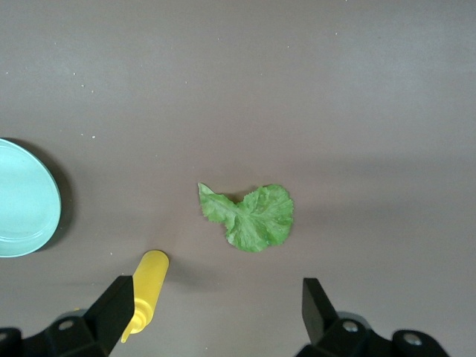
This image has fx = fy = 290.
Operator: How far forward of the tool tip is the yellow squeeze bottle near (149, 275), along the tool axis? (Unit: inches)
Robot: 10 inches
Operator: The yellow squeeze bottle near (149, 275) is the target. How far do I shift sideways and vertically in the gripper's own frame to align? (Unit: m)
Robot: left 0.12 metres / down 0.11 metres
